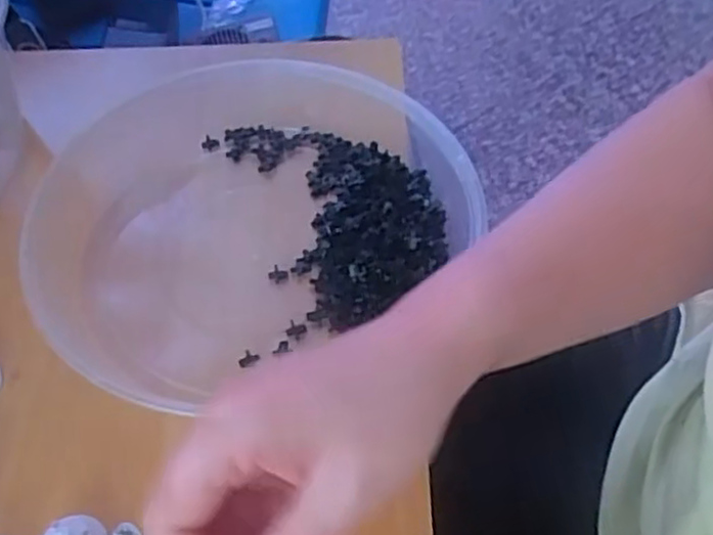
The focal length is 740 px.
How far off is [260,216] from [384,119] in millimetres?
93

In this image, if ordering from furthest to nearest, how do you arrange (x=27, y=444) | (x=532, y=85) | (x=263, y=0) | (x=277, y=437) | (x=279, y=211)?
(x=532, y=85) > (x=263, y=0) > (x=279, y=211) > (x=27, y=444) > (x=277, y=437)

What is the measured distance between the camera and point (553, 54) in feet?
4.74

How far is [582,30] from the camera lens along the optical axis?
1.53 meters

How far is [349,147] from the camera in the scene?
448 mm

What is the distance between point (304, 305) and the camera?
0.38 m

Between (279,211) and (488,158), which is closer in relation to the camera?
(279,211)

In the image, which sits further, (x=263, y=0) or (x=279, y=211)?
(x=263, y=0)

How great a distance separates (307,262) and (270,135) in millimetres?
100

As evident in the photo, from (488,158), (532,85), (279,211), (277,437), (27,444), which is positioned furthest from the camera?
(532,85)

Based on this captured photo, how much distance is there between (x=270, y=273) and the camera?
15.53 inches

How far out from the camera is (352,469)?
223mm

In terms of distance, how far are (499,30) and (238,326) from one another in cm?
129.0

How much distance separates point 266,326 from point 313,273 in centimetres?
4.2

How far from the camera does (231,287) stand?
394mm

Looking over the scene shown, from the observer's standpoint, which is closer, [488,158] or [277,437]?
[277,437]

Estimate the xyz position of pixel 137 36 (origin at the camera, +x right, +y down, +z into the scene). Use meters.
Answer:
(-0.200, -0.209, 0.660)

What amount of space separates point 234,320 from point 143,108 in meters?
0.16

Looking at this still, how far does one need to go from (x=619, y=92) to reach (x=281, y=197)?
109.6cm

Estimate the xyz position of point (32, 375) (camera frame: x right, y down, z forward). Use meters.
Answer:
(-0.172, 0.057, 0.368)

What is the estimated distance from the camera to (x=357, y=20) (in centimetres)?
149.6

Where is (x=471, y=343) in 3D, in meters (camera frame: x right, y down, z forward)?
(0.037, 0.026, 0.251)

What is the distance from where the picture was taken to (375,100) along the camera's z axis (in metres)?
0.43
